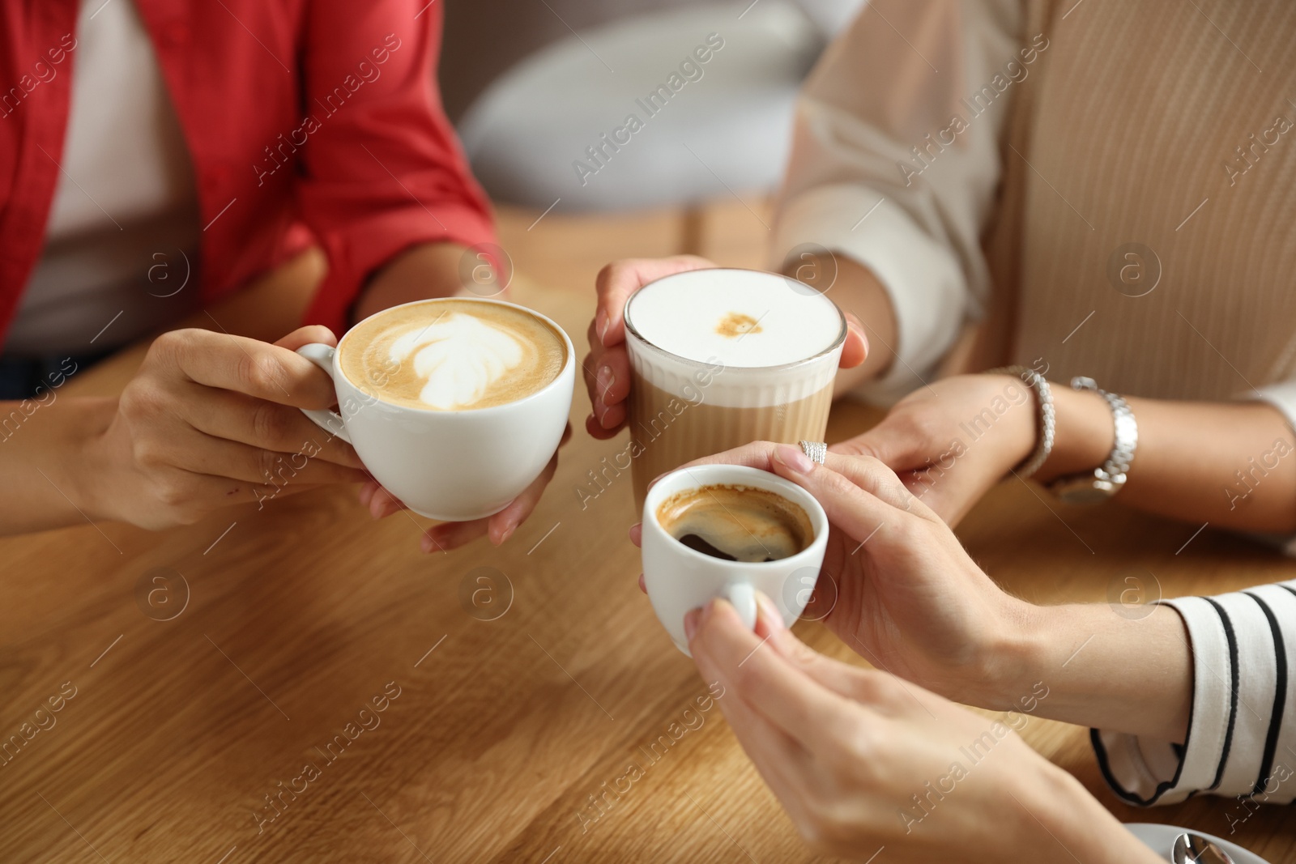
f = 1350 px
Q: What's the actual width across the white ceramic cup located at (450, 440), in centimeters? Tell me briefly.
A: Around 9.5 cm, I'd say.
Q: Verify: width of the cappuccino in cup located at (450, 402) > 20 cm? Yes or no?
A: no
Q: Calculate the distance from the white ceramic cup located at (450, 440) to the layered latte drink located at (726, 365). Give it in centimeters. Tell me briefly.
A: It's about 11.1 cm.
